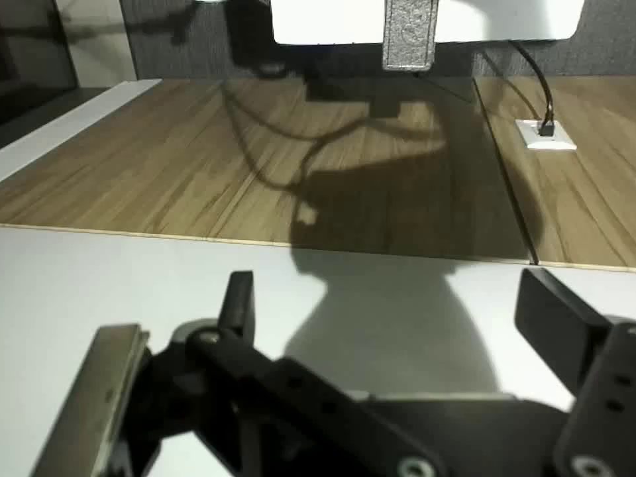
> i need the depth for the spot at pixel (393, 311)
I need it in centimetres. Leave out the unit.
57.5
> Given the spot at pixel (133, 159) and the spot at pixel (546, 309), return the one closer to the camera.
spot at pixel (546, 309)
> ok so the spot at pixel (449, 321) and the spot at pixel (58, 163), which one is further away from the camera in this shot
spot at pixel (58, 163)
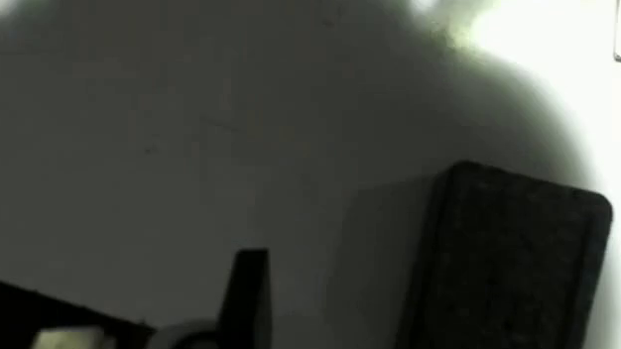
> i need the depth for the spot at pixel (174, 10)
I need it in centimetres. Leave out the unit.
25.3
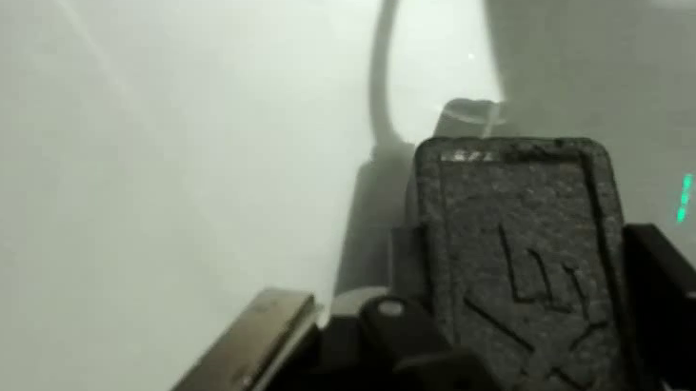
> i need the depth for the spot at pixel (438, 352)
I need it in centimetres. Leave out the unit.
10.4
